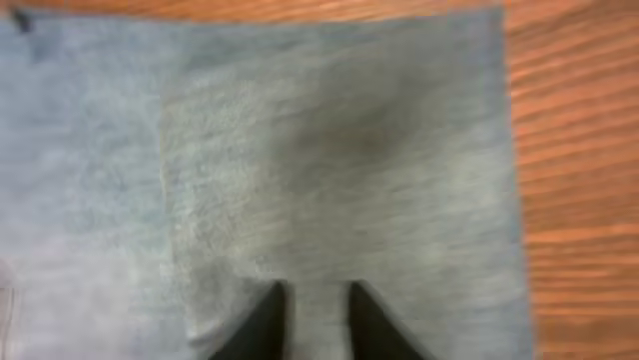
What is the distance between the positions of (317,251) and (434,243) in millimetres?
69

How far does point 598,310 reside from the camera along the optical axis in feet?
0.587

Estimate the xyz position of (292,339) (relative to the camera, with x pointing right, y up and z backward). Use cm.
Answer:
(-1.6, -10.3, -20.6)

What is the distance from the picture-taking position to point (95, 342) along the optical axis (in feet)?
0.750

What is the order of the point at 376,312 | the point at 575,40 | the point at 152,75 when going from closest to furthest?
the point at 376,312 < the point at 575,40 < the point at 152,75

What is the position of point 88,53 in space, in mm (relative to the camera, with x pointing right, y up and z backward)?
(-142, 78, -200)

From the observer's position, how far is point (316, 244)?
0.196 metres

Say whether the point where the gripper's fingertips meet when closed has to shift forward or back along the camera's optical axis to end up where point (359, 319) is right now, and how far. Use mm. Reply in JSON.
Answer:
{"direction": "back", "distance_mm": 25}

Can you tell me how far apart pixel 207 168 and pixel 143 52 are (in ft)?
0.262

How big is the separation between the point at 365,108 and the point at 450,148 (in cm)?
5.2

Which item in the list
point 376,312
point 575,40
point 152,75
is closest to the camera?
point 376,312

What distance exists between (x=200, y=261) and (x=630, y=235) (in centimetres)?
24.7

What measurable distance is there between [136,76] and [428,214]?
0.194 meters

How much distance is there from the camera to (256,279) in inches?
8.06

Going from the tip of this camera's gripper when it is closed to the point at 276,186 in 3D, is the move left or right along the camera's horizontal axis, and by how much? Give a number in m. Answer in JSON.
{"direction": "left", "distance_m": 0.024}

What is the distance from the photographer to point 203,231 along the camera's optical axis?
20.5 centimetres

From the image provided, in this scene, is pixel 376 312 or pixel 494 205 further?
pixel 494 205

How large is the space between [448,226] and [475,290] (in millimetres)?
41

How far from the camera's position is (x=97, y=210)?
0.214m

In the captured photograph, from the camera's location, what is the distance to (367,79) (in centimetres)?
17.9

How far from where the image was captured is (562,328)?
0.183 m

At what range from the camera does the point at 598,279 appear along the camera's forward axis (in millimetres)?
177

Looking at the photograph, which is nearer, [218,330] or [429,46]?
[429,46]

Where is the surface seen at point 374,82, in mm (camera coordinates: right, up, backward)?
(32, 53, -179)

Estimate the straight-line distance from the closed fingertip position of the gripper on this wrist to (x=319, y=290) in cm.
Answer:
11.0

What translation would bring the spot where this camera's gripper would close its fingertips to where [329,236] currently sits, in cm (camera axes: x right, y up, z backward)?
(0.8, 0.0, -9.9)

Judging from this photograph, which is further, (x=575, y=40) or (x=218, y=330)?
(x=218, y=330)
